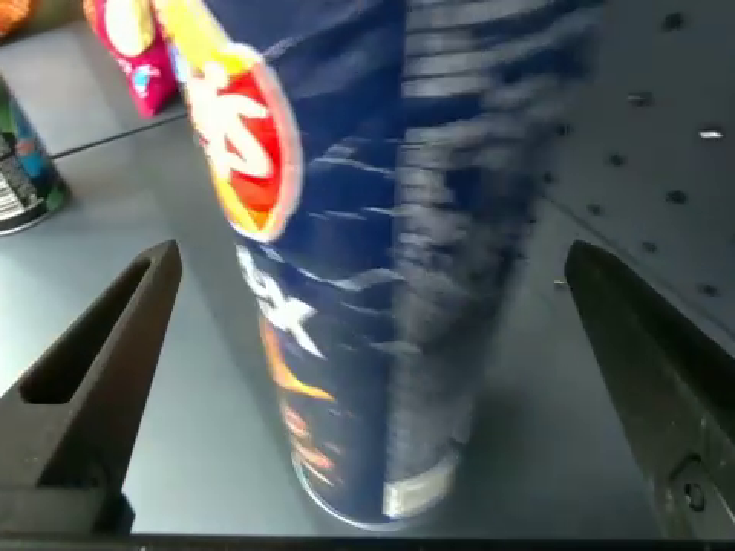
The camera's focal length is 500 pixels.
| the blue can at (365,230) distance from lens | 76 millimetres |
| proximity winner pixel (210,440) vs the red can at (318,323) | can't see any red can |
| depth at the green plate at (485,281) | green plate not visible |
